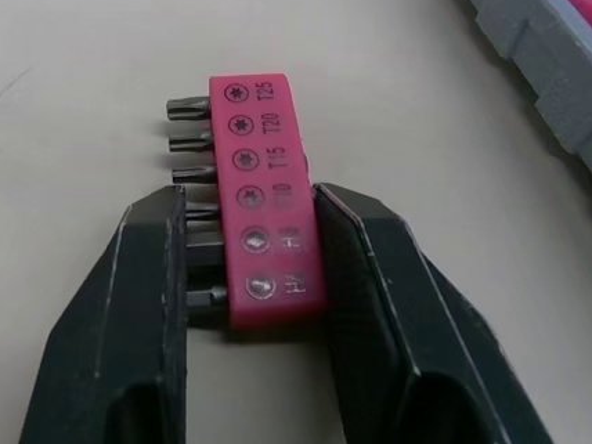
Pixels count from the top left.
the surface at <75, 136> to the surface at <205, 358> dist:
5.1 cm
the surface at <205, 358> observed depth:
8.8 cm
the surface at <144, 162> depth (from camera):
10.3 cm
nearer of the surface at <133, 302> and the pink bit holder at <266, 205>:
The surface at <133, 302>
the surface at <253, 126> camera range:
9.7 cm
